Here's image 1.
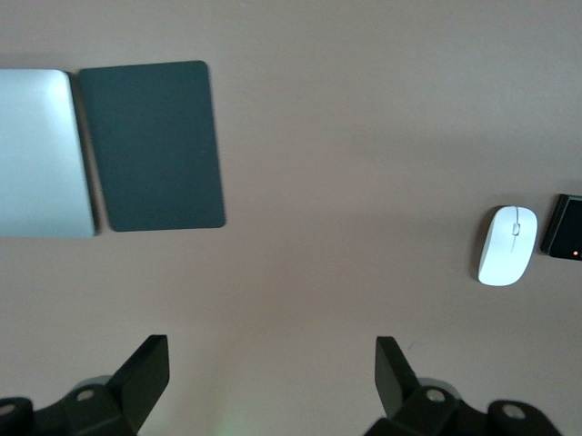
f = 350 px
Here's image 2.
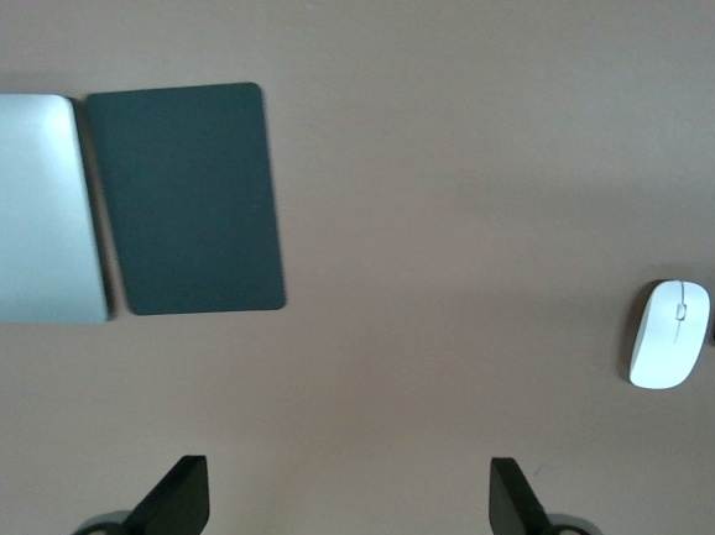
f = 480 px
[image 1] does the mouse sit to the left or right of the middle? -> Right.
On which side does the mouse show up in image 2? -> Right.
